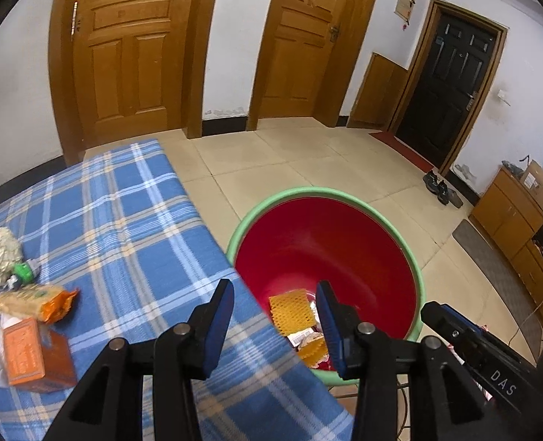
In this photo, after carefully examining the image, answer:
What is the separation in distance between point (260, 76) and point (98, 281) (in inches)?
63.62

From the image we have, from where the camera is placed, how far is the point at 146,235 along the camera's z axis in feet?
0.644

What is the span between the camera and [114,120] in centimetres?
120.3

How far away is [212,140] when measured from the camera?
4.823ft

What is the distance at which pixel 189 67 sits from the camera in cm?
114.6

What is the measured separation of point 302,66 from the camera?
1680 millimetres

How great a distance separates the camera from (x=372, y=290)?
335mm

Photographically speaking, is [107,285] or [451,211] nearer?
[107,285]

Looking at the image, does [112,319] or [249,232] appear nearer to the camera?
[112,319]

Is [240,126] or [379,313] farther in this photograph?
[240,126]

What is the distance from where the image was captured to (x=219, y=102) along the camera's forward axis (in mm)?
1374

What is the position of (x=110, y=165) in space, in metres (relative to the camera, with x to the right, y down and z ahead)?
(-0.227, -0.079, 0.259)

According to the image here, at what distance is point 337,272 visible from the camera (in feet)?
1.332

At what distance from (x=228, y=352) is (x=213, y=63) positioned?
1497 millimetres

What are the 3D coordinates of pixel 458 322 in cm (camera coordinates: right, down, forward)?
(13.2, 7.2, 10.9)

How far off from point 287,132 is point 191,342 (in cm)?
187.5

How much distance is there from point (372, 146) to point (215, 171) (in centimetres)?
155.6

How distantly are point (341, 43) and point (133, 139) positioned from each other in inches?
75.93

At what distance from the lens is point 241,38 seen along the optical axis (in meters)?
1.088

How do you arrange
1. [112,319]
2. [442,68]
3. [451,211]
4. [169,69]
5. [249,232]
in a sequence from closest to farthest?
[112,319] → [249,232] → [169,69] → [451,211] → [442,68]

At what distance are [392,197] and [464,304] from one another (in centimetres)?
84.1

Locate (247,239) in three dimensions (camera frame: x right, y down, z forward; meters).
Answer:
(-0.029, 0.023, 0.277)

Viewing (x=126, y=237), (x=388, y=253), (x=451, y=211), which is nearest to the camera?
(x=126, y=237)
